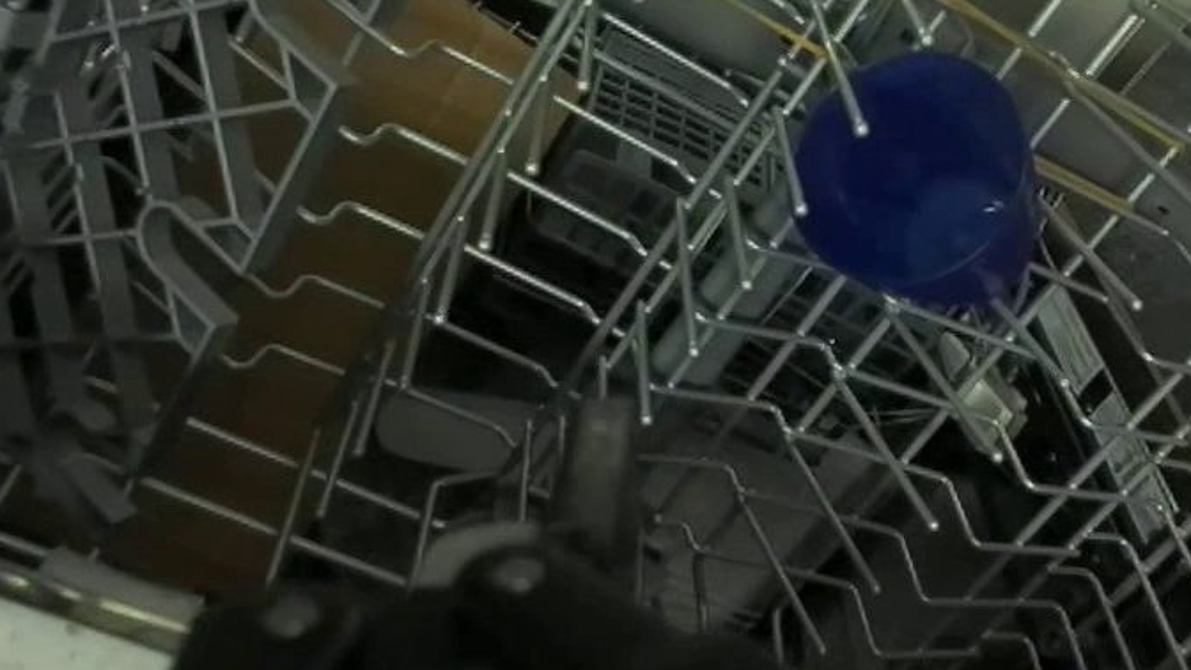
**Question:** Give the depth of the blue cup seen at 915,176 relative to the camera.
[A] 41.1 cm [B] 18.7 cm [C] 90.1 cm [D] 8.5 cm
**Answer:** A

**Question:** Give me the width of the blue cup seen at 915,176, please.
[A] 12.7 cm [B] 7.6 cm [C] 4.5 cm
**Answer:** B

